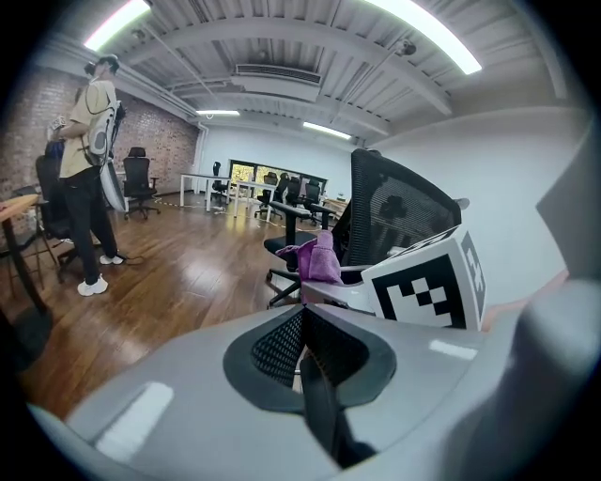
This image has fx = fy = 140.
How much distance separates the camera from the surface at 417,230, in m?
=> Around 0.287 m.
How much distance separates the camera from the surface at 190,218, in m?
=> Around 2.171 m.
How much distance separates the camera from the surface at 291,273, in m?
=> Around 1.185 m.
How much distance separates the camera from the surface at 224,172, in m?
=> Around 4.232 m.
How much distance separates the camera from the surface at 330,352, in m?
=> Around 0.075 m.
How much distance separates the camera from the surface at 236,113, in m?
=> Around 2.567 m.
